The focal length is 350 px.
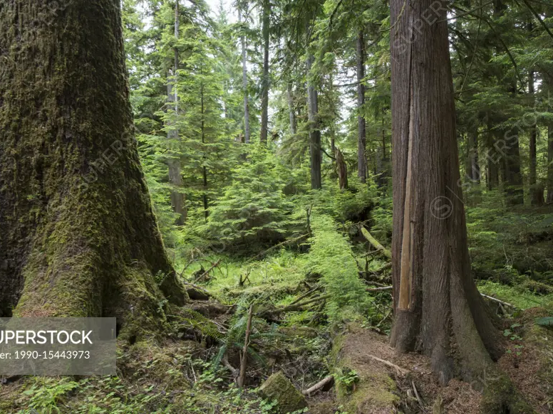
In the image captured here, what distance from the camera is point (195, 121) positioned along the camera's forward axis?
14.8 m

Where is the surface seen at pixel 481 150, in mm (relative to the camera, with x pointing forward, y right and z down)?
(11201, 6769, -1871)

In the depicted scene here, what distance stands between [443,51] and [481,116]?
23.7 feet

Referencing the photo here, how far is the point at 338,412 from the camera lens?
9.52ft

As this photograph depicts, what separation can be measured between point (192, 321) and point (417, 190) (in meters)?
2.78

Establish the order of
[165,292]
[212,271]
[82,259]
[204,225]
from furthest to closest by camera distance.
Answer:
[204,225]
[212,271]
[165,292]
[82,259]

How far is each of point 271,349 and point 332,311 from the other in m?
1.26

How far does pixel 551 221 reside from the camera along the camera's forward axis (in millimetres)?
6912

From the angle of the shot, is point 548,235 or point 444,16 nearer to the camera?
point 444,16

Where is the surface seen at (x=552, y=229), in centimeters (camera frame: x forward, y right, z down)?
(866, 716, 58)

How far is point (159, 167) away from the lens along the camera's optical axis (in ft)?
48.7

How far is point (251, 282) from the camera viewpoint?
7.64m

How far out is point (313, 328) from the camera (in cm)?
478

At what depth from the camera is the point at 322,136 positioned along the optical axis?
54.3ft

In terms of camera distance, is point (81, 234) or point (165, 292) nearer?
point (81, 234)

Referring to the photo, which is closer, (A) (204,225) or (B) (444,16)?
(B) (444,16)

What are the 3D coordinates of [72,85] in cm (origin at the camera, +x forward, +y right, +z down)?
(368, -201, -121)

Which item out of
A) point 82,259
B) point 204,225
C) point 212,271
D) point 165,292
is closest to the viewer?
point 82,259

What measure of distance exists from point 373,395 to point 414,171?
226 centimetres

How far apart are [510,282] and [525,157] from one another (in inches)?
225

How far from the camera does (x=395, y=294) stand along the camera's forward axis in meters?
4.00

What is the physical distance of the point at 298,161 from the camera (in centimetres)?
1622

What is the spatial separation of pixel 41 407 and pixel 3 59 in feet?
10.5
